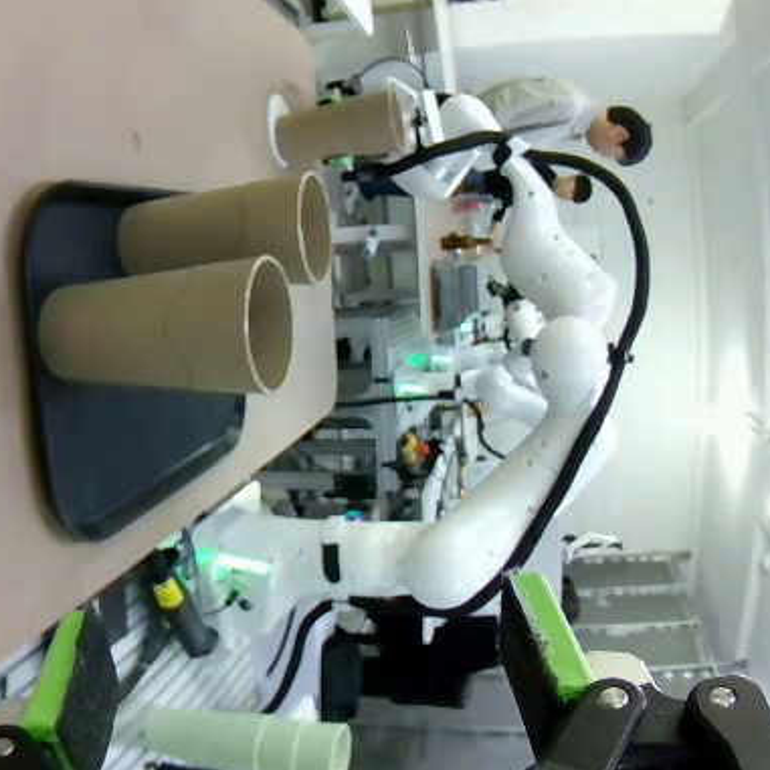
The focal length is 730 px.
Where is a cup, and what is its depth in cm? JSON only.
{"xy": [211, 326], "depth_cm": 42.1}
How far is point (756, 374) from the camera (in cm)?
363.6
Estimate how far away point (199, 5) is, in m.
0.716
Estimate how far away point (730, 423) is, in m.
4.006
